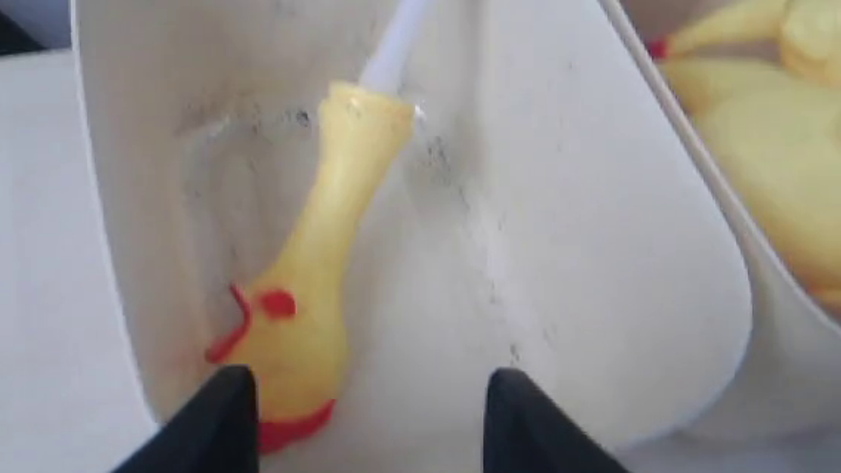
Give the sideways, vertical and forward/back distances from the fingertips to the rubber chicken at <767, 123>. Using the gripper's own axes, the move from the fingertips to the rubber chicken at <767, 123> is 0.147 metres to the right, 0.012 metres up and 0.166 metres forward.
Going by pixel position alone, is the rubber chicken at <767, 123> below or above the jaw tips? The rubber chicken at <767, 123> appears above the jaw tips in the image.
